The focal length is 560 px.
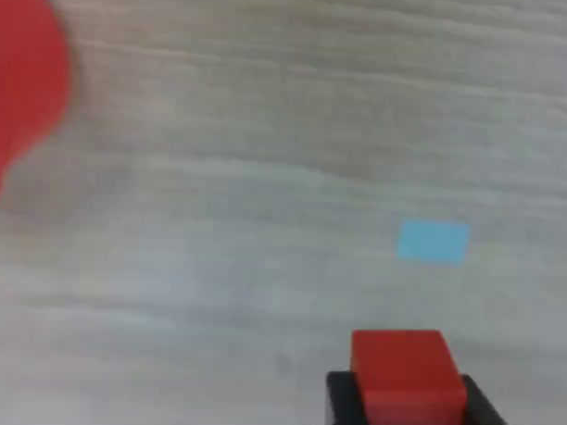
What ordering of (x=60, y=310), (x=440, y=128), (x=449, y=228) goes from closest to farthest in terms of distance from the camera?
(x=440, y=128)
(x=449, y=228)
(x=60, y=310)

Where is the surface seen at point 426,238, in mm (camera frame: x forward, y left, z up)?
(235, -59, -11)

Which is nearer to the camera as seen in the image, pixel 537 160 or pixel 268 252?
pixel 537 160

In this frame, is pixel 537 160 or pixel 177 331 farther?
pixel 177 331

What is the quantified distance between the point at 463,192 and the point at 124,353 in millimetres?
174

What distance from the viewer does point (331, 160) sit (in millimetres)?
219

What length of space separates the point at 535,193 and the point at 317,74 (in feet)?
0.320

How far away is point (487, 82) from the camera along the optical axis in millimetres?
201

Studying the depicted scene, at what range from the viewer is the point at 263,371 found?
0.908ft

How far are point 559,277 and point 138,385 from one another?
20.3cm

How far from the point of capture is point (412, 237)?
0.235 meters

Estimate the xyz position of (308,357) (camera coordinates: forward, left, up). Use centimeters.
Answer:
(27.1, -1.2, -6.9)

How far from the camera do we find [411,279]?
245mm

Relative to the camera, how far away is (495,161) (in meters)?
0.216

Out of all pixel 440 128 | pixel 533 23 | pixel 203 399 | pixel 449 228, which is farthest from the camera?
pixel 203 399

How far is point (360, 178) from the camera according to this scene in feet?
0.729

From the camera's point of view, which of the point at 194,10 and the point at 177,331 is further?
the point at 177,331

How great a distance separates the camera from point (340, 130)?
213 millimetres

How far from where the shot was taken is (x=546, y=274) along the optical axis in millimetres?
240

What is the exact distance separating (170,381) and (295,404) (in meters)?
0.063

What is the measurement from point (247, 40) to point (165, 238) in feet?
0.300

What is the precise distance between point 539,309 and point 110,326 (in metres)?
0.194

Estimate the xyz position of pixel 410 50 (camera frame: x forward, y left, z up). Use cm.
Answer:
(19.6, -4.4, 5.6)
